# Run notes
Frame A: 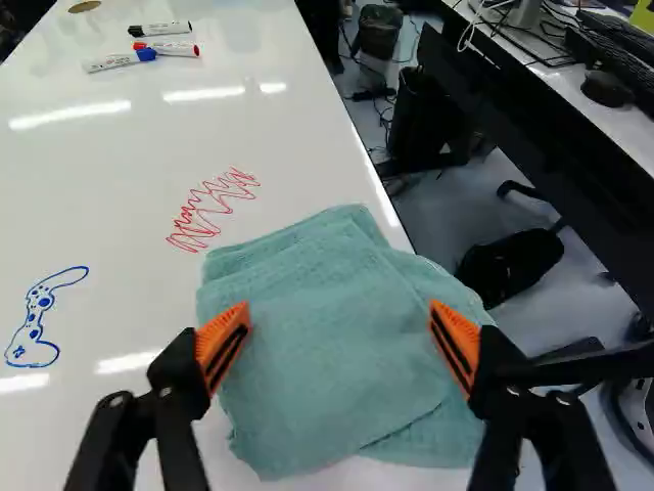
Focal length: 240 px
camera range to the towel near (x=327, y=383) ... 16.1 centimetres
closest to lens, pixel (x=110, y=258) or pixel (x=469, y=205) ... pixel (x=110, y=258)
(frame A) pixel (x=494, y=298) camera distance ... 93.6 centimetres
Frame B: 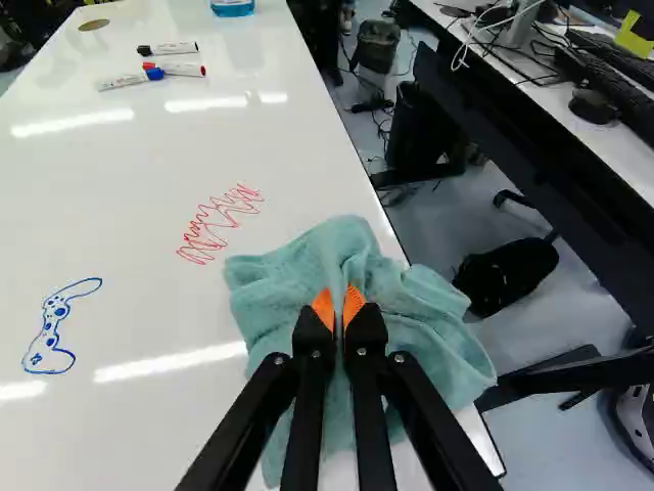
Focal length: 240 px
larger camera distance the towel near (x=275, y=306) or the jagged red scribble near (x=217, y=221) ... the jagged red scribble
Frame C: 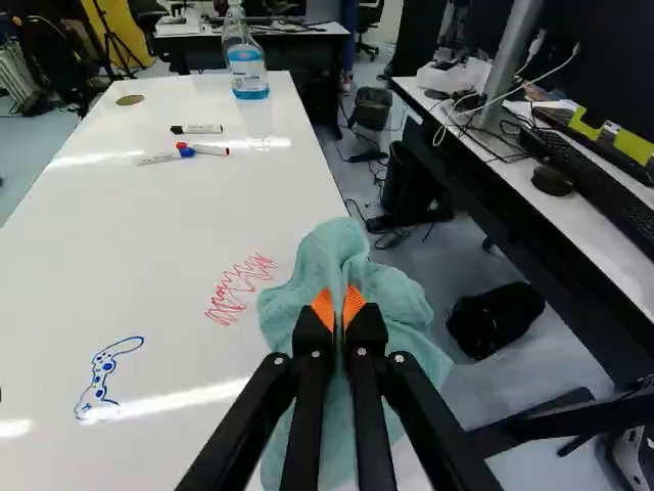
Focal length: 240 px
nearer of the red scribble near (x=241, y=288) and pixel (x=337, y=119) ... the red scribble near (x=241, y=288)
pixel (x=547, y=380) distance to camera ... 102.7 centimetres
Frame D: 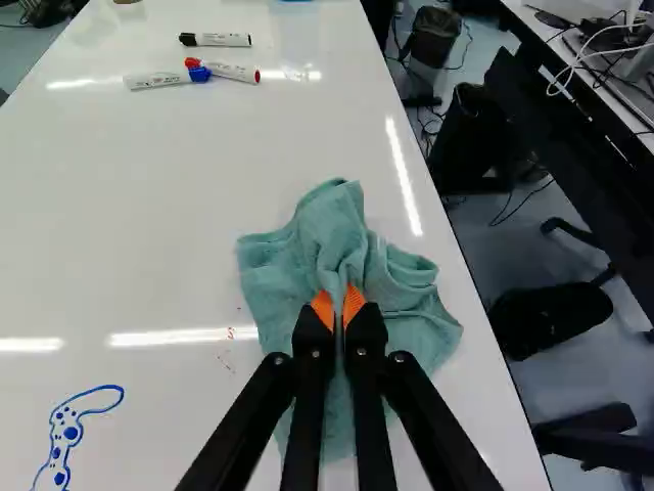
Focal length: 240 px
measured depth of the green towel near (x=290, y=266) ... 21.9 centimetres
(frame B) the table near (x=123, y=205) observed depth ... 28.8 centimetres
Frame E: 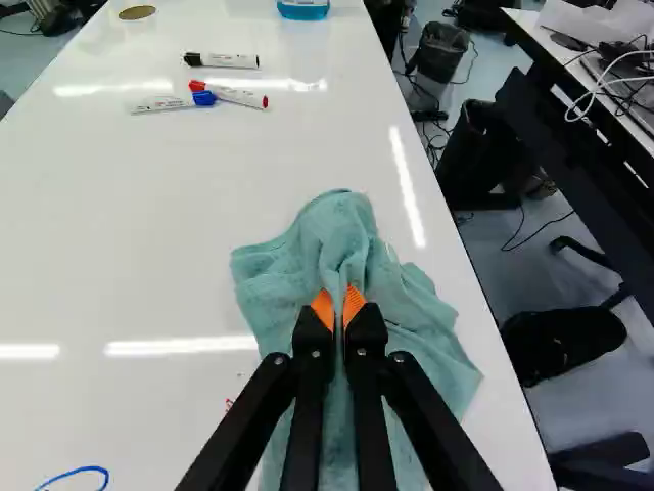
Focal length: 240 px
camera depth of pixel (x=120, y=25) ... 44.6 centimetres
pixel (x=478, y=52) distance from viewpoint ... 224.2 centimetres
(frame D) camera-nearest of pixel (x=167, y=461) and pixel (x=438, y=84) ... pixel (x=167, y=461)
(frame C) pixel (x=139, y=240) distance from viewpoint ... 38.4 centimetres
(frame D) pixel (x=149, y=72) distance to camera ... 36.3 centimetres
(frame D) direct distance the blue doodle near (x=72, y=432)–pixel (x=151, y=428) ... 5.9 centimetres
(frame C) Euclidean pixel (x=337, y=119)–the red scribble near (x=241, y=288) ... 230.6 centimetres
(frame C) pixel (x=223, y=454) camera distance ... 8.4 centimetres
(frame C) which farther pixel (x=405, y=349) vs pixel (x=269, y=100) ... pixel (x=269, y=100)
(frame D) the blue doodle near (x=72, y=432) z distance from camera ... 16.8 centimetres
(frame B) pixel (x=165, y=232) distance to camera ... 27.1 centimetres
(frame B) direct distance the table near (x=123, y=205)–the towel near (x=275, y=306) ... 24.6 centimetres
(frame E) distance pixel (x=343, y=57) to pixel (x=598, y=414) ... 143.8 centimetres
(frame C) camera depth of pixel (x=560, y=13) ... 47.8 centimetres
